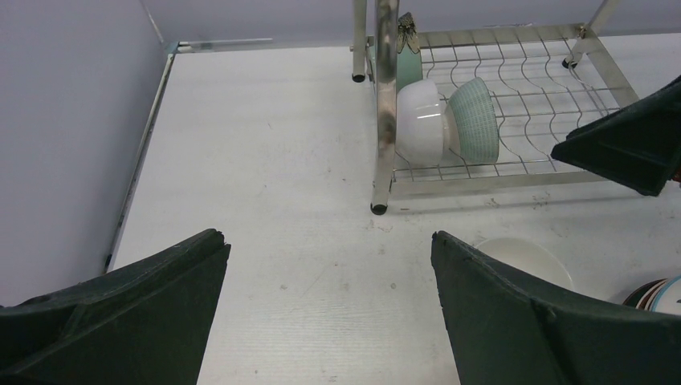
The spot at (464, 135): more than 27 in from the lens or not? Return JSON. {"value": false}
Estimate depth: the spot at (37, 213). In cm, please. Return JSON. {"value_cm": 39.2}
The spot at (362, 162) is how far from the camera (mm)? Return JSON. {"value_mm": 524}
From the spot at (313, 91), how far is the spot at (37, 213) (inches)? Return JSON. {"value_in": 16.5}
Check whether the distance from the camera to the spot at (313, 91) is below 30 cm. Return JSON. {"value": false}
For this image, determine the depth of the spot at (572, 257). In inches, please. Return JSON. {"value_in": 17.4}
